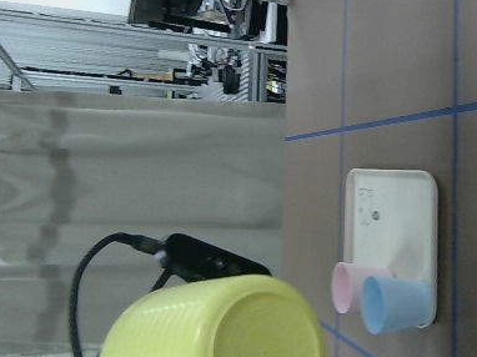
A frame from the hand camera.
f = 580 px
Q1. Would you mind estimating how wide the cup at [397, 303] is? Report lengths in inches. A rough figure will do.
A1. Approximately 3 in.

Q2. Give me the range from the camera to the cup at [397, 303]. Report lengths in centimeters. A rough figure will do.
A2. Approximately 77 cm.

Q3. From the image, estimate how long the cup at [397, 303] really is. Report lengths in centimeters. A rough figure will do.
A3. Approximately 10 cm.

